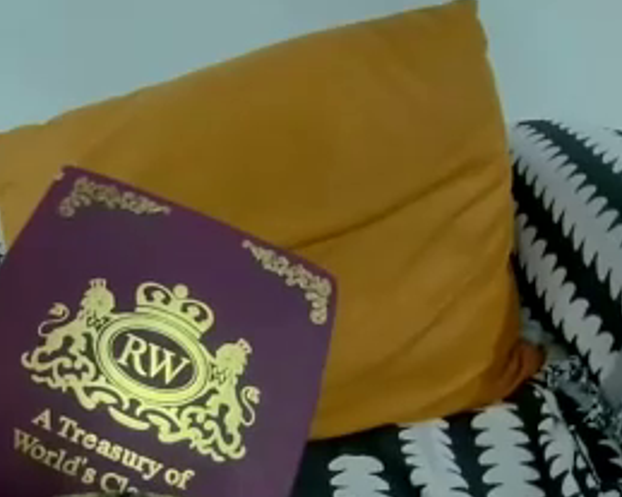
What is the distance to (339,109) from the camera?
1.027 ft

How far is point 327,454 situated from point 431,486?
0.292 feet

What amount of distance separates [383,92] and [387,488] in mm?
306

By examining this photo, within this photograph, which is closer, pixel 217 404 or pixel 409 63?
pixel 217 404

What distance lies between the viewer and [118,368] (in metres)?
0.12

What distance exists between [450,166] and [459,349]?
0.14 m

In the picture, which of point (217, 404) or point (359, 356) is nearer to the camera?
point (217, 404)

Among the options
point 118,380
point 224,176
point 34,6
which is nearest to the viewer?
point 118,380

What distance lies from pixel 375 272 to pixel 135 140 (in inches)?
8.90

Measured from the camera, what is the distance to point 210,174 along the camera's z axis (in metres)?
0.29

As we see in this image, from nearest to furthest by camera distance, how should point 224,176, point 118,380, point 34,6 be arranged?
1. point 118,380
2. point 224,176
3. point 34,6

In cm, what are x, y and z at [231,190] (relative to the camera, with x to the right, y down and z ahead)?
(-6.1, -4.7, 29.7)

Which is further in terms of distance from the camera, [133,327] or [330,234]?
[330,234]

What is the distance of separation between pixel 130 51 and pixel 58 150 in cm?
21.3

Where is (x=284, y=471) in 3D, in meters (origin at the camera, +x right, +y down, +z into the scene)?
(-0.004, 0.089, 0.136)

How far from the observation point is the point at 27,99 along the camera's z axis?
40.5cm

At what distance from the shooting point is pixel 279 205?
30.2 cm

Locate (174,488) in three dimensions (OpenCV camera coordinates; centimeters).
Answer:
(-4.3, 8.9, 11.0)

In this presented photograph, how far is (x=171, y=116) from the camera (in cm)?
29.7

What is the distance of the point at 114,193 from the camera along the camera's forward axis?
0.16 m

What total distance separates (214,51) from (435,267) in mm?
362

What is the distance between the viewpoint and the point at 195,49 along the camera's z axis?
1.459ft

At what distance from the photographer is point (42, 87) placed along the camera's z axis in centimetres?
40.5
